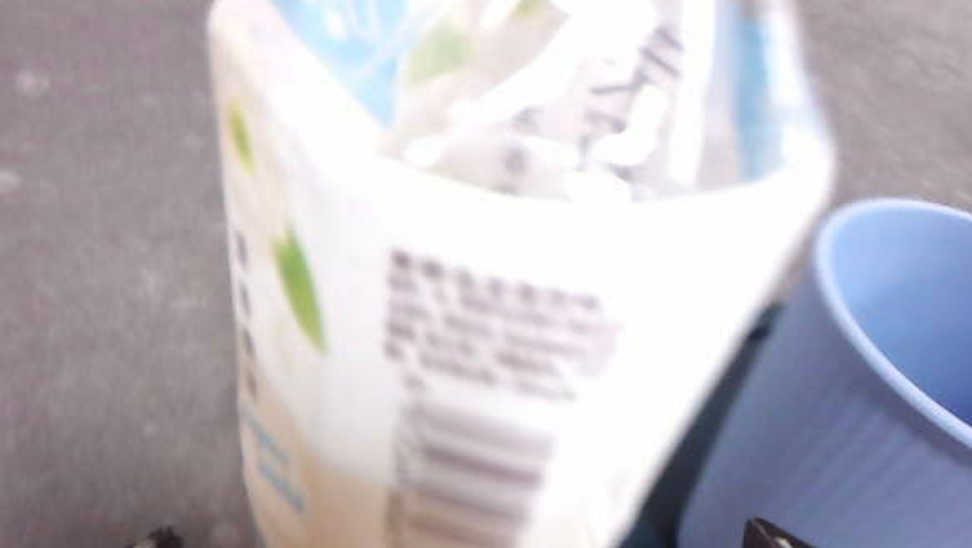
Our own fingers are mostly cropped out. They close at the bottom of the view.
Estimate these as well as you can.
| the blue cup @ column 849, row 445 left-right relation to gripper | right |
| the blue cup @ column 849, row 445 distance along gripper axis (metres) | 0.03 |
